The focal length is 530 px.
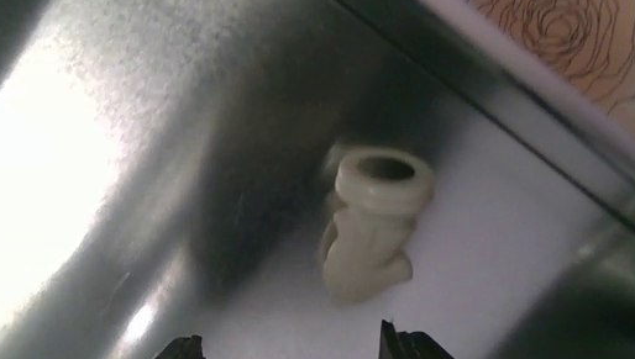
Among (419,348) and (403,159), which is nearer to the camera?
(419,348)

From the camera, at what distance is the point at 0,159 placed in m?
0.10

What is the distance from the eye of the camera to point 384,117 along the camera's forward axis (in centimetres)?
10.7

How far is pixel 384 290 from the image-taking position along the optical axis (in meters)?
0.12

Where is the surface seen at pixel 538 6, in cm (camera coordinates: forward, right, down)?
(10.6, 4.3, -3.4)

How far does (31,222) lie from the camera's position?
107 mm

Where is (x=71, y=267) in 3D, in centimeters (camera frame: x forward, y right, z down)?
(11.0, -5.2, 1.9)

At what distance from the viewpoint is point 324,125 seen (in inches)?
4.18

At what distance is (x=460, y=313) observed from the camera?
0.12m

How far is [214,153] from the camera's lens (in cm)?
10.6

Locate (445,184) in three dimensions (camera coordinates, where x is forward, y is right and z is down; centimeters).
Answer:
(11.1, 2.6, 0.1)

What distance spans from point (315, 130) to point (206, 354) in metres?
0.06

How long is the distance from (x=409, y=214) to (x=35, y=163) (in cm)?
7.6

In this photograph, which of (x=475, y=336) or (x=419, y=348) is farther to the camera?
(x=475, y=336)

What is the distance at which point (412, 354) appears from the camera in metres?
0.09

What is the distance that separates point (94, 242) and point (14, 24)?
0.05 metres

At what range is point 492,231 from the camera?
0.377ft

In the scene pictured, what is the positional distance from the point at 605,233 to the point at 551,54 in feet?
0.13

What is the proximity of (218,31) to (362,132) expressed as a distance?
3.4 centimetres

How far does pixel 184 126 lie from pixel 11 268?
0.05 metres

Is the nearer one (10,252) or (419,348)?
(419,348)
